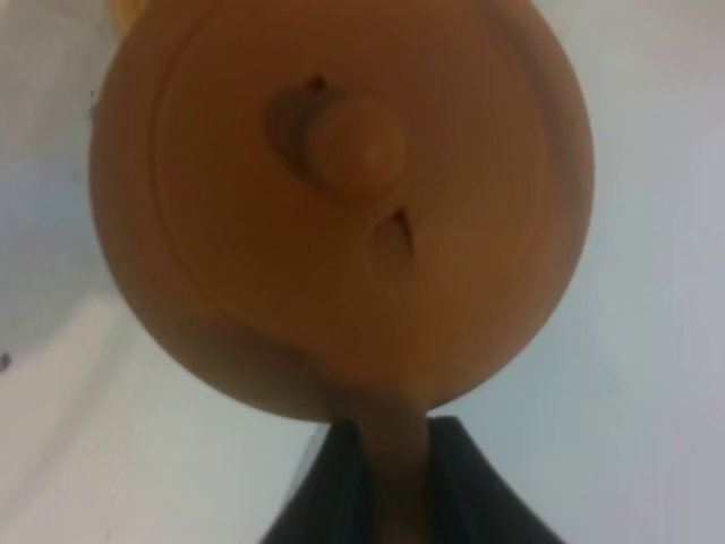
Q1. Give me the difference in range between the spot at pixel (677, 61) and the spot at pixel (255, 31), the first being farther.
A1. Measured from the camera, the spot at pixel (677, 61) sits behind the spot at pixel (255, 31) by 21.6 cm.

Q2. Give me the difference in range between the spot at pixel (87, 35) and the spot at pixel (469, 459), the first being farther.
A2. Measured from the camera, the spot at pixel (87, 35) sits behind the spot at pixel (469, 459) by 6.6 cm.

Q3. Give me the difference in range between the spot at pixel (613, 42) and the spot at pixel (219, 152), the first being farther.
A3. Measured from the camera, the spot at pixel (613, 42) sits behind the spot at pixel (219, 152) by 21.3 cm.

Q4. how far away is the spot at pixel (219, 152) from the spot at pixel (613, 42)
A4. A string stretched from the spot at pixel (613, 42) to the spot at pixel (219, 152) would measure 27.4 cm.

